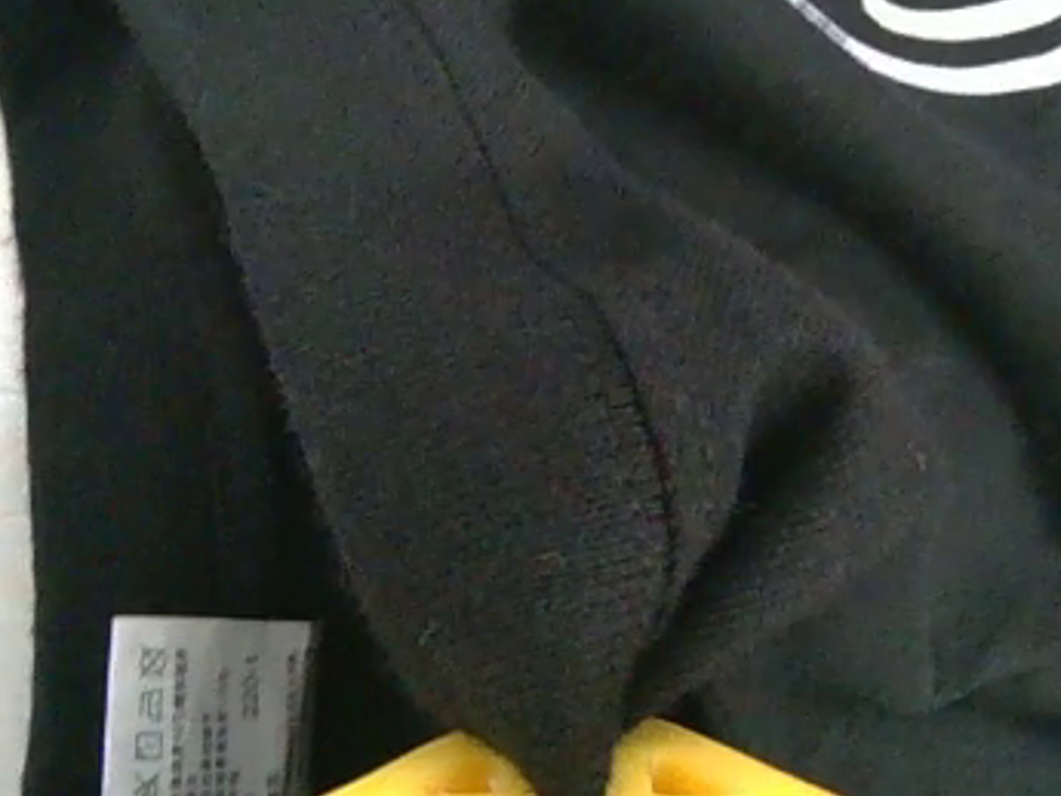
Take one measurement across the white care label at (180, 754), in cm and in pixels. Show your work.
Actual span ≈ 2.1 cm
Edge pixels: (103, 751), (305, 760)
Span in the image = √((305 - 103)² + (760 - 751)²) = 202 px
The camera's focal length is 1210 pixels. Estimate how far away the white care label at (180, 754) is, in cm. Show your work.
Depth = focal length × actual span / span in the image = 1210 × 2.1 / 202 = 12.6 cm
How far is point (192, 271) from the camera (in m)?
0.14
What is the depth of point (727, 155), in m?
0.15
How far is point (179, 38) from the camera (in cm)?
12.1
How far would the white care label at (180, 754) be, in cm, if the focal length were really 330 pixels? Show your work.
Depth = focal length × actual span / span in the image = 330 × 2.1 / 202 = 3.4 cm
